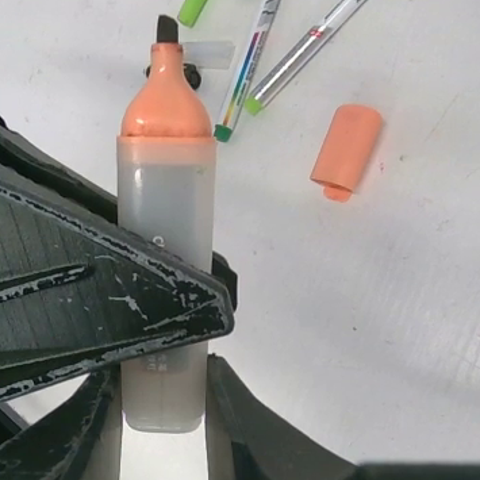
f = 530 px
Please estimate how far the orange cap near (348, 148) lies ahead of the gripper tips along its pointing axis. 140 mm or so.
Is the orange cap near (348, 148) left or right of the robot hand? Right for the orange cap near (348, 148).
